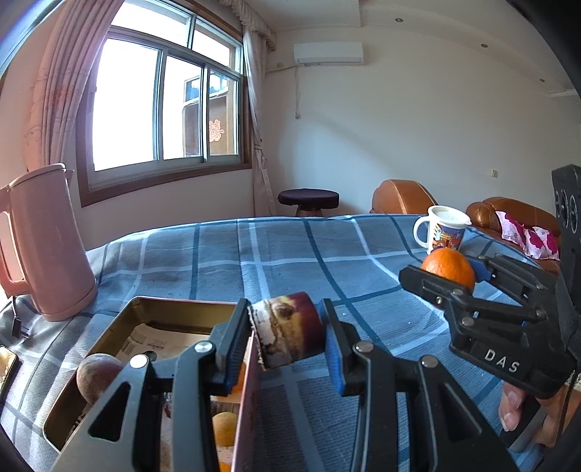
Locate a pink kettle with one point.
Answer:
[47, 243]

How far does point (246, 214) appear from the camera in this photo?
2314 mm

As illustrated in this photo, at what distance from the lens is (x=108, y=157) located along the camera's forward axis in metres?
0.849

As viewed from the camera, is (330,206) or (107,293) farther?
(330,206)

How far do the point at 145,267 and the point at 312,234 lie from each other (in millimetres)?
304

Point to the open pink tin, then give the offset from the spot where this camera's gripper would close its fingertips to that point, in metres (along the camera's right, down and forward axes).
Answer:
(174, 312), offset (-0.118, 0.035, 0.083)

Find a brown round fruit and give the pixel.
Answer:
(96, 376)

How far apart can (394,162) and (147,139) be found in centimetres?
230.6

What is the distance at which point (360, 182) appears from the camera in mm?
2294

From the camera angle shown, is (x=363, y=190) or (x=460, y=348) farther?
(x=363, y=190)

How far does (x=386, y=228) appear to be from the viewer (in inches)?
17.17

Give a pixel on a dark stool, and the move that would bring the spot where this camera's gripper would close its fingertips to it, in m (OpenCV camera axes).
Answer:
(309,200), offset (0.230, -0.476, 1.856)

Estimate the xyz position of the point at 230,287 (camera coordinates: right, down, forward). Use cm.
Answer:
(-7.5, 5.4, 30.4)

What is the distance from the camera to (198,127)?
1.539 meters

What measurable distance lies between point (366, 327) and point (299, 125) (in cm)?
249.7

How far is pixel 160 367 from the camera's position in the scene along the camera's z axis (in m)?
0.066

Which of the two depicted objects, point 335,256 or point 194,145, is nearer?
point 335,256

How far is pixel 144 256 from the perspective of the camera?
1.095ft

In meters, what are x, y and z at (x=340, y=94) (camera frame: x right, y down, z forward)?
(0.615, -1.695, 1.952)

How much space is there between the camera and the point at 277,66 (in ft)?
6.471

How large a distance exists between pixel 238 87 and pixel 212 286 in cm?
232.4
